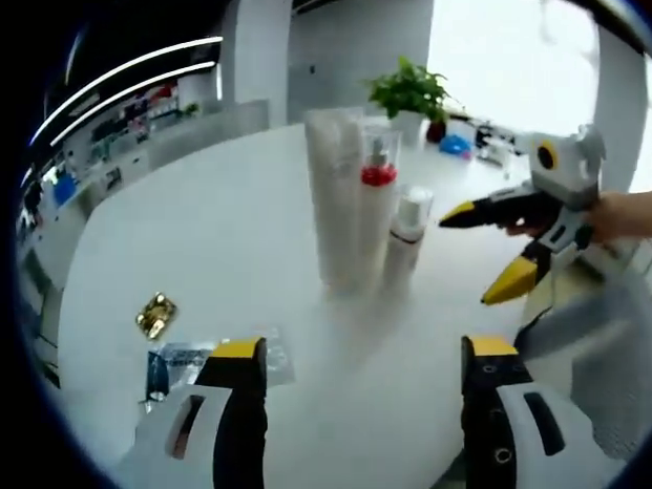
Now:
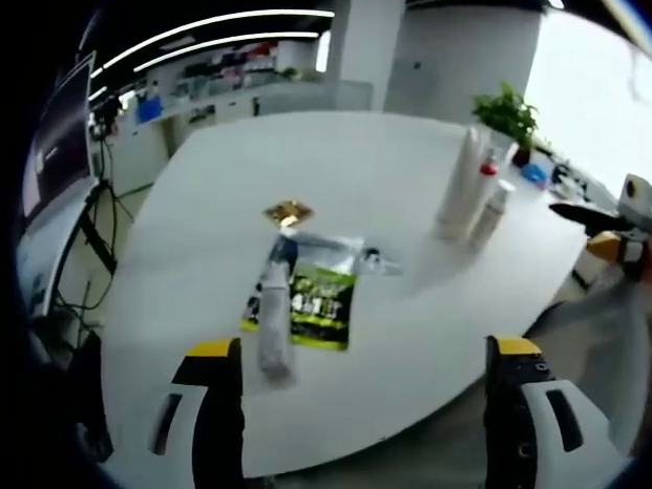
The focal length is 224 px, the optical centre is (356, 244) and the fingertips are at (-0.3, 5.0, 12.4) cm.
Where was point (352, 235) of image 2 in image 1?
[224, 333]
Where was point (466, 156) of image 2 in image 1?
[324, 168]
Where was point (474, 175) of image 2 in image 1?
[353, 192]
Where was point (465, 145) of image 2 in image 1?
[315, 153]
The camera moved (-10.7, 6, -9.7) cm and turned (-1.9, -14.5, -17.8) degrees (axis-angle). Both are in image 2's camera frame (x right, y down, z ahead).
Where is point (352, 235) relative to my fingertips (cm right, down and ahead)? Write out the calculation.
Same point in image 1: (224, 333)
Lens distortion: too large to triangulate
Estimated depth ≈ 32.3 cm
Right of the camera = (x - centre x) · depth / focal length = (352 - 356) · 32.3 / 224 = -0.6 cm
Down from the camera = (y - centre y) · depth / focal length = (235 - 244) · 32.3 / 224 = -1.3 cm
Offset = (right, down, depth) - fingertips = (-0.6, -1.3, 32.3) - (-0.3, 5.0, 12.4) = (-0.3, -6.3, 19.9) cm
Would the fingertips close on that exact spot? no
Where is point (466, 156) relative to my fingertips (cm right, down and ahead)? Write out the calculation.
Same point in image 1: (324, 168)
Lens distortion: too large to triangulate
Estimated depth ≈ 24.1 cm
Right of the camera ≈ 13.8 cm
Down from the camera ≈ -11.0 cm
Offset = (right, down, depth) - fingertips = (13.8, -11.0, 24.1) - (-0.3, 5.0, 12.4) = (14.1, -16.0, 11.7) cm
Would the fingertips close on that exact spot? no
